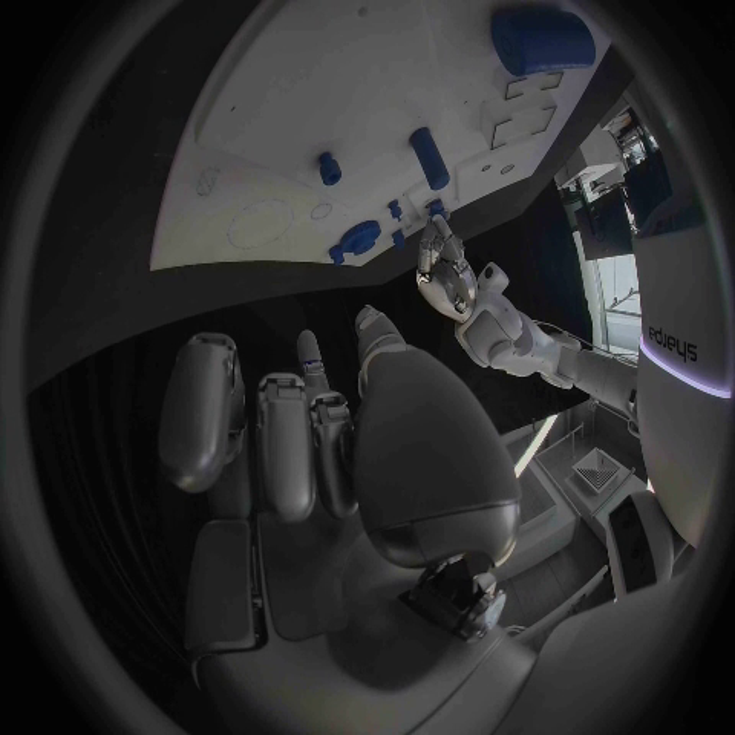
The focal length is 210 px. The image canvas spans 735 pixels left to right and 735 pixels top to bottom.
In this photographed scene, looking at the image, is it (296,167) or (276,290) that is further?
(276,290)

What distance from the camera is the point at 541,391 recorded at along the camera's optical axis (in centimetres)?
103.9

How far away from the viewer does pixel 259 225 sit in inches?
6.17

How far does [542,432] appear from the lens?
1.221 meters

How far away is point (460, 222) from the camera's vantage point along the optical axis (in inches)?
16.24

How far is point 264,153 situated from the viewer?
8.2 centimetres

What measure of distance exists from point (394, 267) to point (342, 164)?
550 millimetres

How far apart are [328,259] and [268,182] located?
200 millimetres

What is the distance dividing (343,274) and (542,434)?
68.74 inches

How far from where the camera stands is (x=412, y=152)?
0.129 metres

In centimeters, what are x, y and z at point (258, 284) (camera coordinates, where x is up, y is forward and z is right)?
(9.8, 27.4, -15.7)

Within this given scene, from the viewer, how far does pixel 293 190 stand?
13.9 cm

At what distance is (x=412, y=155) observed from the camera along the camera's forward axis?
132 mm

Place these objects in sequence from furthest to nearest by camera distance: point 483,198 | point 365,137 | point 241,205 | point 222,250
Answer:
point 483,198 > point 222,250 > point 241,205 > point 365,137

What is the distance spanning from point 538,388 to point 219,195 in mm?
1558

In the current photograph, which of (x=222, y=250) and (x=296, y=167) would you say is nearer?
(x=296, y=167)

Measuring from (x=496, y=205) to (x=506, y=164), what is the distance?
242 mm

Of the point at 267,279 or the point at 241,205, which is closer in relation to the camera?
the point at 241,205

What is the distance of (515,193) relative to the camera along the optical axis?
0.316 metres

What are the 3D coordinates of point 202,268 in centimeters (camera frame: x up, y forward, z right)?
(8.0, 16.4, -16.5)

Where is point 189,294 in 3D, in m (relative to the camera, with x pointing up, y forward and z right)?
(0.067, 0.185, -0.205)

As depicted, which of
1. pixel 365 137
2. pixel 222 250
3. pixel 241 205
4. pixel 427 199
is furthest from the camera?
pixel 427 199

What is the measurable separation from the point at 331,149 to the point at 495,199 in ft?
1.357
